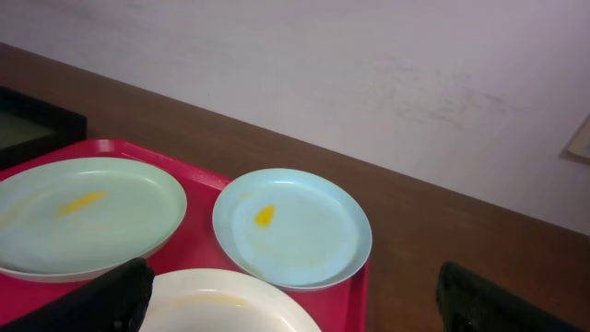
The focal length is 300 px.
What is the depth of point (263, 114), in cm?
64.8
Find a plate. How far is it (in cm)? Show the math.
Pixel: (291, 227)
Edge pixels: (218, 199), (366, 258)
Size in pixels = √((366 - 218)² + (258 - 199)²) = 159 px
Physical size ≈ 18.4 cm
Distance from the camera = focal length × physical size / size in pixels = 300 × 18.4 / 159 = 34.7 cm
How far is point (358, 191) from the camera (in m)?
0.510
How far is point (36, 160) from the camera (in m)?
0.351
